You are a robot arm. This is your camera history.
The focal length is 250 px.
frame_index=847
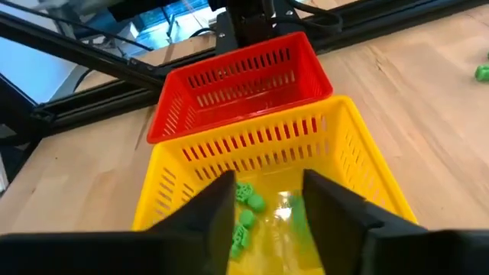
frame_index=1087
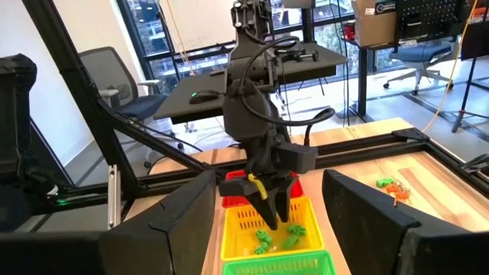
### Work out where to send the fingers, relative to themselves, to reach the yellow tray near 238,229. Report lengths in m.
Left 0.031 metres, then down 0.268 metres, then forward 0.276 metres

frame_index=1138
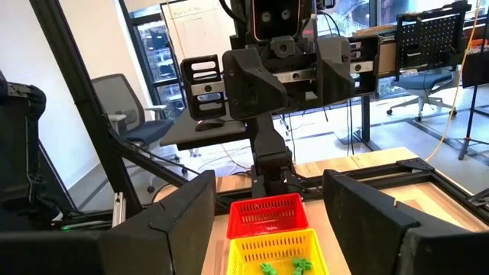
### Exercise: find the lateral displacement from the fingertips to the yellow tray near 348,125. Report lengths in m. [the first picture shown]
Right 0.057 metres

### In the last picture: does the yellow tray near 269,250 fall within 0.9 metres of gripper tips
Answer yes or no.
Yes

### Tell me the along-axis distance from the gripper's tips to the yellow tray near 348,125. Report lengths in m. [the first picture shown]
About 0.064 metres

